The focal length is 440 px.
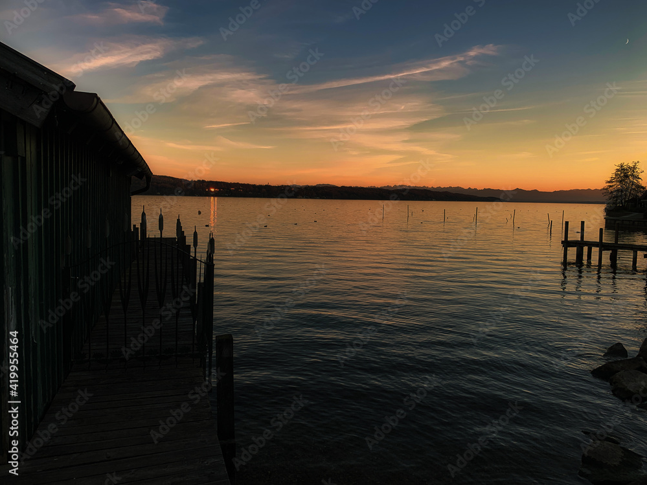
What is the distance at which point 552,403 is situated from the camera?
11.5 m

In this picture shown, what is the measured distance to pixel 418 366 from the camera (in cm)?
1389

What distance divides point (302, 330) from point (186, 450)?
40.6 feet

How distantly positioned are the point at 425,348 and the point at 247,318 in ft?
26.2

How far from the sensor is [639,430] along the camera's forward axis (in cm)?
1012

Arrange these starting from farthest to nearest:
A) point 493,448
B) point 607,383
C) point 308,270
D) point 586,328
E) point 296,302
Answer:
1. point 308,270
2. point 296,302
3. point 586,328
4. point 607,383
5. point 493,448

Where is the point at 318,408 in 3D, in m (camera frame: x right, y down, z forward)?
(-0.13, 4.18, 11.01)

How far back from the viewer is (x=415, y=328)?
59.7 ft

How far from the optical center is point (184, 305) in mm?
12130

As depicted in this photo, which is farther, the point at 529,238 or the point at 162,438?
the point at 529,238

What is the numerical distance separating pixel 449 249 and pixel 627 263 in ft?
54.8

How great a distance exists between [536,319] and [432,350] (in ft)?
24.7

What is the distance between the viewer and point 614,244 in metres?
35.7

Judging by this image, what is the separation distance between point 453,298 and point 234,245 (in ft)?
102

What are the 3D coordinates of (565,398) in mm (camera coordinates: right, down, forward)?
(6528, 4209, 11800)

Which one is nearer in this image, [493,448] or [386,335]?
[493,448]

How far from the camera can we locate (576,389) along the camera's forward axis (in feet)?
40.6

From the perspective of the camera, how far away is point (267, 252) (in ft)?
142

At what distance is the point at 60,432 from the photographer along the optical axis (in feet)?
18.3

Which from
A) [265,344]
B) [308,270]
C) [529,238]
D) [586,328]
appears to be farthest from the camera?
[529,238]

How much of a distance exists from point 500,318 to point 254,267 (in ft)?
64.4

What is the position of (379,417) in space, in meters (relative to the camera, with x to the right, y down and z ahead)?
(1.37, 4.24, 10.61)

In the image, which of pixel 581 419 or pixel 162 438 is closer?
pixel 162 438
